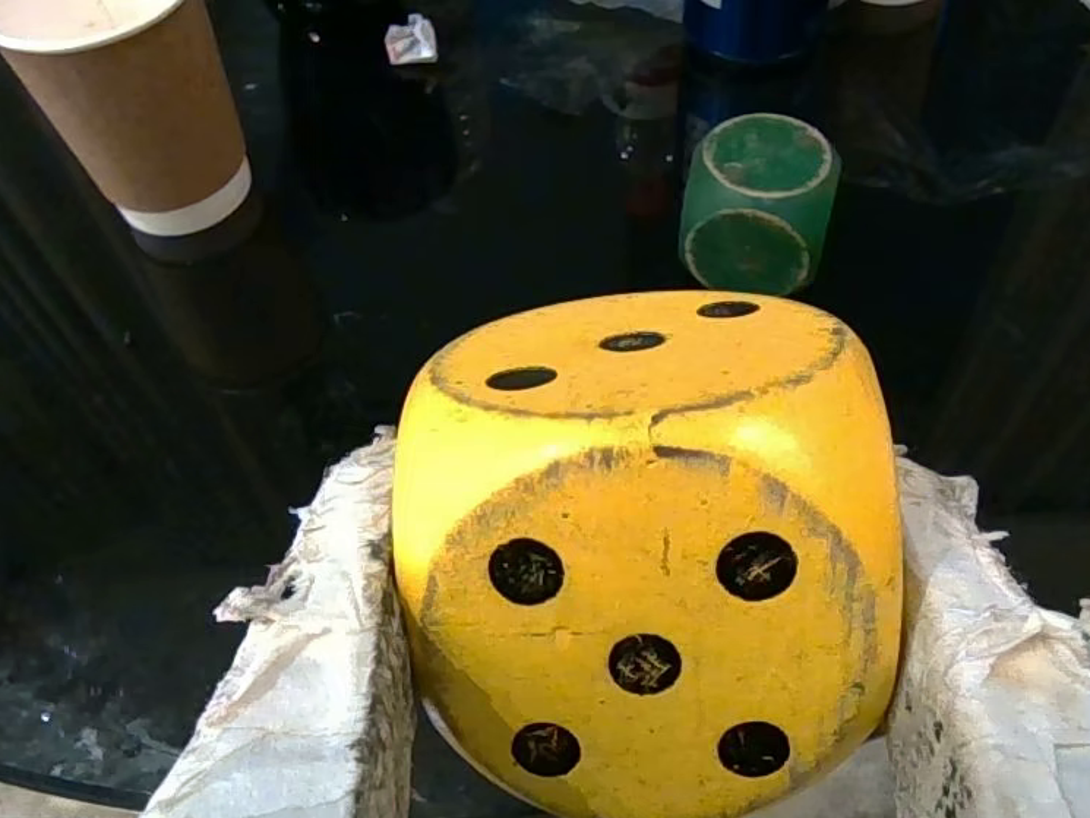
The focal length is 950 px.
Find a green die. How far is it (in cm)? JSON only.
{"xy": [760, 205], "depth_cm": 31.8}
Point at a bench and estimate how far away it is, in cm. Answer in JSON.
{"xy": [57, 482], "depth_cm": 33.6}
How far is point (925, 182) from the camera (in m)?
0.39
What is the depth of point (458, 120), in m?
0.42
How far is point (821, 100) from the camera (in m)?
0.41
